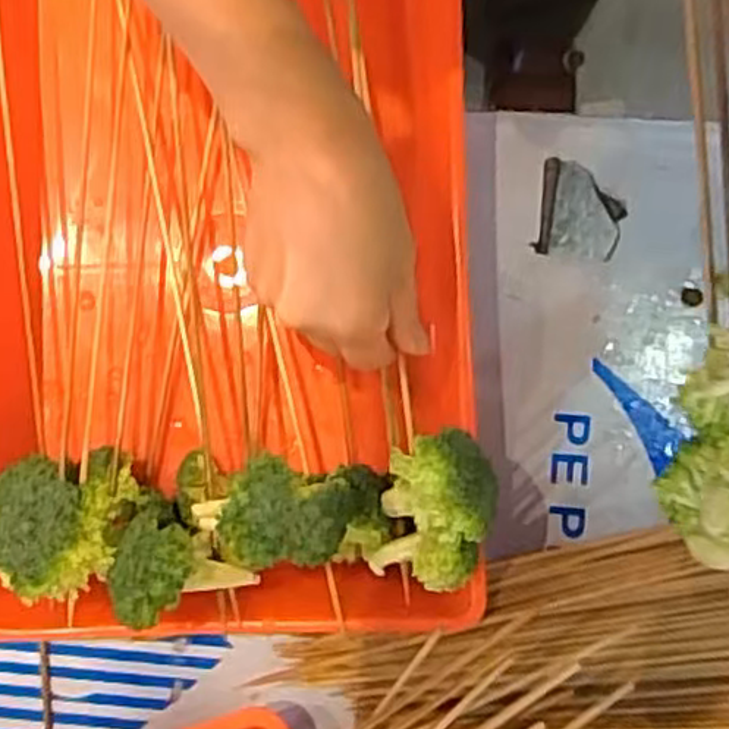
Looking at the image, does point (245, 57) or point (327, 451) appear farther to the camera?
point (327, 451)

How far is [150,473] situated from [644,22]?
80.6 centimetres

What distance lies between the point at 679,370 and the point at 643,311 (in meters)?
0.034

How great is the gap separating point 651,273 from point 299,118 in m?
0.219

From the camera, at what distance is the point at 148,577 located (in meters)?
0.372

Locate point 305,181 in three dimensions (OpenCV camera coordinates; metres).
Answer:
(-0.022, -0.067, 0.354)

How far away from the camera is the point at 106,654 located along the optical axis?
47.7 cm

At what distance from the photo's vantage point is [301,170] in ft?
1.159

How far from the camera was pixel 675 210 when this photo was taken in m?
0.483

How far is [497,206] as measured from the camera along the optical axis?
0.489m

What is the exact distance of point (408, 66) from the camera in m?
0.489

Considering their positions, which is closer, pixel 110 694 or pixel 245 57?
pixel 245 57

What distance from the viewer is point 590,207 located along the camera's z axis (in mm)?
487

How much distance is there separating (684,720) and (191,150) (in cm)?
35.7

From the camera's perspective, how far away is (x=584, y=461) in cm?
47.5

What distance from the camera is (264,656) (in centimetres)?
47.2

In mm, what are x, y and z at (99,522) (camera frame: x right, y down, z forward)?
(-108, 64, 392)

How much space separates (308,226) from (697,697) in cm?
27.8

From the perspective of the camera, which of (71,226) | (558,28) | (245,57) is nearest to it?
(245,57)

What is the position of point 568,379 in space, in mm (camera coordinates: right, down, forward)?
(100, 7, 482)

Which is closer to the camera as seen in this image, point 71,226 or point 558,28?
point 71,226

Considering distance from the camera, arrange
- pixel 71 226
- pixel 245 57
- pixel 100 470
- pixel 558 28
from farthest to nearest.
pixel 558 28 → pixel 71 226 → pixel 100 470 → pixel 245 57

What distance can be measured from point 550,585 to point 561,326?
12.6 centimetres
